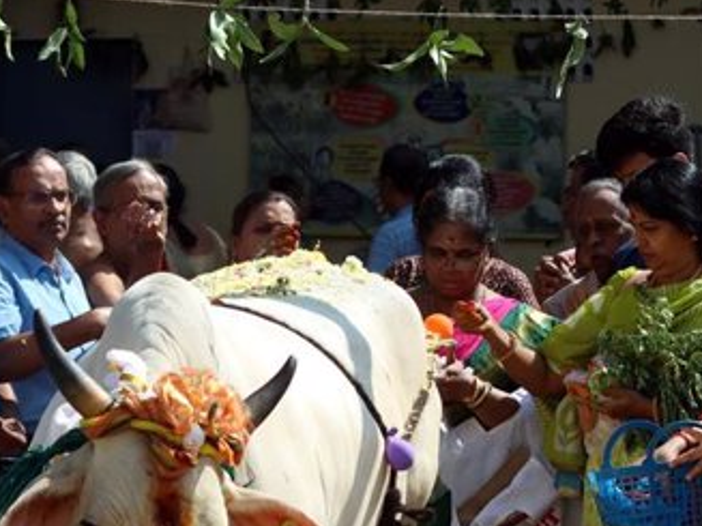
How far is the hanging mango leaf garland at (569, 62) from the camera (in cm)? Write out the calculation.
Endpoints: (577, 16), (560, 99)
Actual size ≈ 28.8 cm
Apparent size = √((577 − 560)² + (99 − 16)²) = 85 px
Focal length ≈ 2400 px
Depth = focal length × actual size / apparent size = 2400 × 28.8 / 85 = 813.2 cm
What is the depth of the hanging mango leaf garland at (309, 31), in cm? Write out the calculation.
Endpoints: (260, 59), (349, 50)
Actual size ≈ 30.2 cm
Apparent size = √((349 − 260)² + (59 − 50)²) = 89 px
Depth = focal length × actual size / apparent size = 2400 × 30.2 / 89 = 814.4 cm
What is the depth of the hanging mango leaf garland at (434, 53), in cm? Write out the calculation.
Endpoints: (380, 65), (485, 52)
Actual size ≈ 36.5 cm
Apparent size = √((485 − 380)² + (65 − 52)²) = 106 px
Depth = focal length × actual size / apparent size = 2400 × 36.5 / 106 = 826.4 cm
